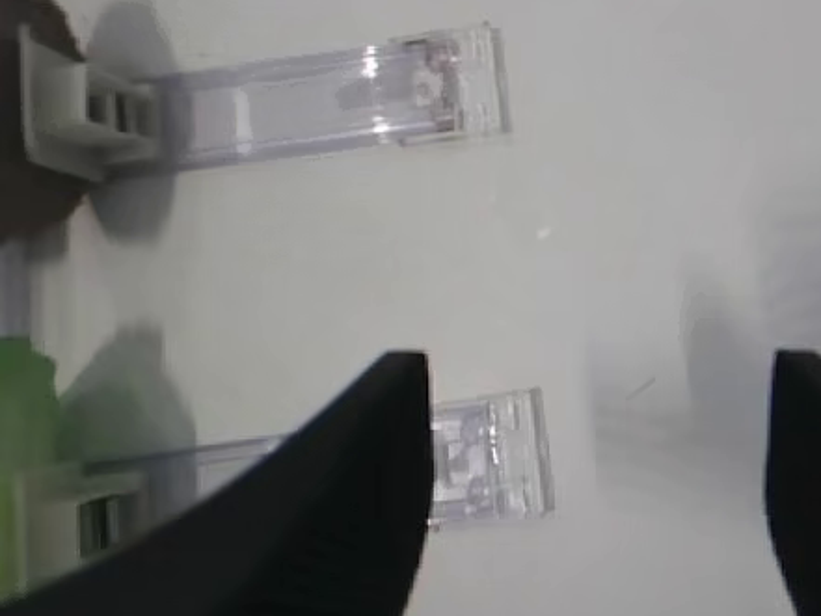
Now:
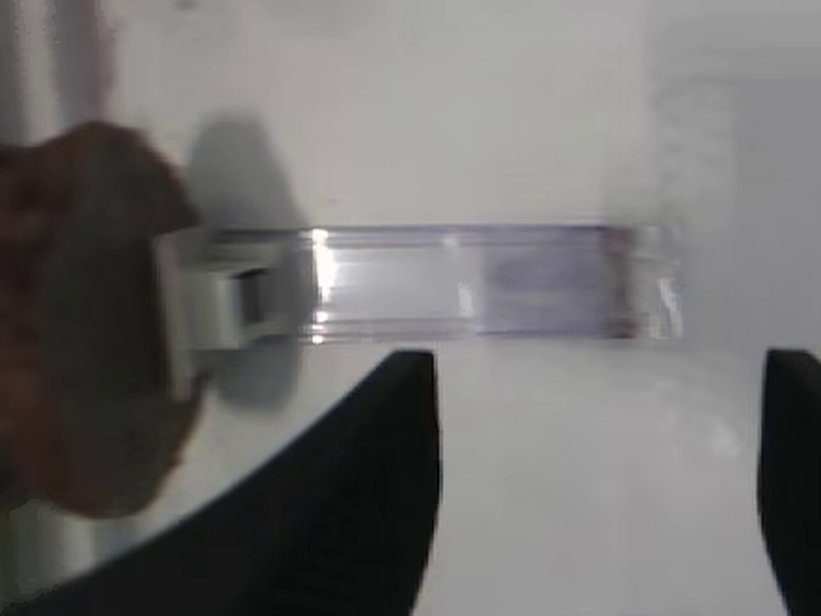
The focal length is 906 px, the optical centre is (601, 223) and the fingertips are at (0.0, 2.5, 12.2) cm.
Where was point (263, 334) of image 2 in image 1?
[135, 155]
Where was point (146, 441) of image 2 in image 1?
[18, 191]
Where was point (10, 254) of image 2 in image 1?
out of view
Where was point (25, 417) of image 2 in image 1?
out of view
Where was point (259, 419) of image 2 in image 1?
[136, 245]
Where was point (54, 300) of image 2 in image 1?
out of view
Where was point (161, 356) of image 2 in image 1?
[18, 122]
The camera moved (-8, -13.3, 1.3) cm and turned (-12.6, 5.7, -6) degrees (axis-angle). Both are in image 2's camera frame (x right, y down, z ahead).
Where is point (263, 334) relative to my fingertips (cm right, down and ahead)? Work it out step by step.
Same point in image 1: (135, 155)
Lens distortion: small
Without the rotation = (135, 155) rotated by (12.6, -5.7, 6) degrees = (9, -123)
Parallax in y = -123 - 334 = -457 px
Pixels from centre = -123 - 223 = -346 px
Depth = (focal length × move down - pixels from centre × move ahead) / parallax = (906 × (-13.3) - (-346) × 1.3) / (-457) = (-12049.8 - (-449.8)) / (-457) = -11600 / (-457) = 25.4 cm
Right of the camera = (x - centre x) × depth / focal length = (263 - 601) × 25.4 / 906 = -9.5 cm
Down from the camera = (y - centre y) × depth / focal length = (334 - 223) × 25.4 / 906 = 3.1 cm
From the fingertips = (right, down, depth) - fingertips = (-9.5, 3.1, 25.4) - (0.0, 2.5, 12.2) = (-9.5, 0.6, 13.2) cm
Between the fingers? no
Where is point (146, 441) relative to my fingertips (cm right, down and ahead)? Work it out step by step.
Same point in image 1: (18, 191)
Lens distortion: small
Without the rotation = (18, 191) rotated by (12.6, -5.7, 6) degrees = (-129, -98)
Parallax in y = -98 - 441 = -539 px
Pixels from centre = -98 - 223 = -321 px
Depth = (focal length × move down - pixels from centre × move ahead) / parallax = (906 × (-13.3) - (-321) × 1.3) / (-539) = (-12049.8 - (-417.3)) / (-539) = -11632.5 / (-539) = 21.6 cm
Right of the camera = (x - centre x) × depth / focal length = (146 - 601) × 21.6 / 906 = -10.8 cm
Down from the camera = (y - centre y) × depth / focal length = (441 - 223) × 21.6 / 906 = 5.2 cm
From the fingertips = (right, down, depth) - fingertips = (-10.8, 5.2, 21.6) - (0.0, 2.5, 12.2) = (-10.8, 2.7, 9.4) cm
Between the fingers? no
